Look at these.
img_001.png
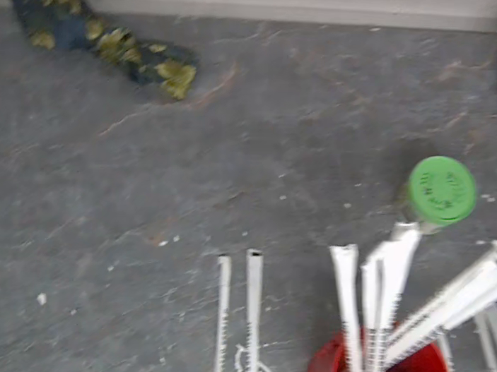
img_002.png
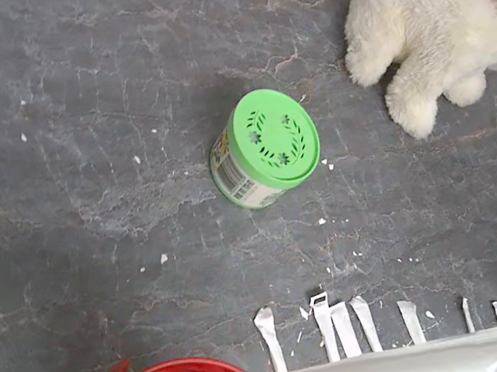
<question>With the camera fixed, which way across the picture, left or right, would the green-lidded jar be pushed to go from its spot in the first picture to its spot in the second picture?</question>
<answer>left</answer>
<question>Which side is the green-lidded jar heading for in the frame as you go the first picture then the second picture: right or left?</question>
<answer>left</answer>
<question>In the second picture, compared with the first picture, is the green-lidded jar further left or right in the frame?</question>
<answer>left</answer>
